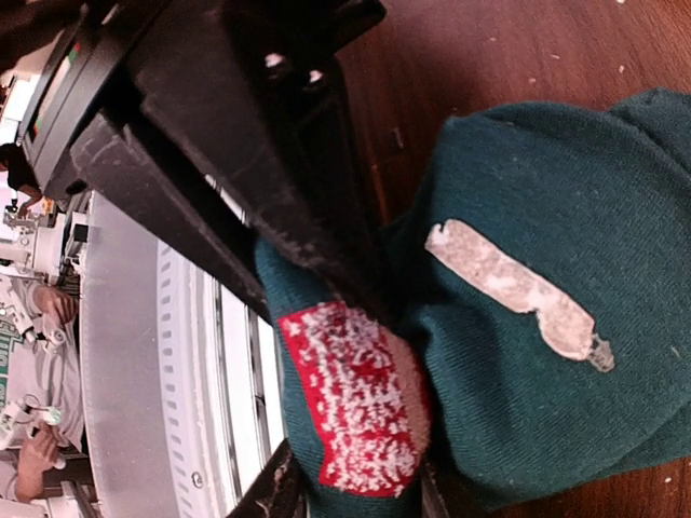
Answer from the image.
- What's the depth to pixel <261, 219>? Report lengths in mm. Leave out the unit.
= 68
- Tell me how far into the scene pixel <580, 304> sits, measured from the camera. Report lengths in mm. Leave out the unit.
= 63
- Camera-to-pixel <527, 268> range? Report lengths in mm. Leave out the unit.
= 70
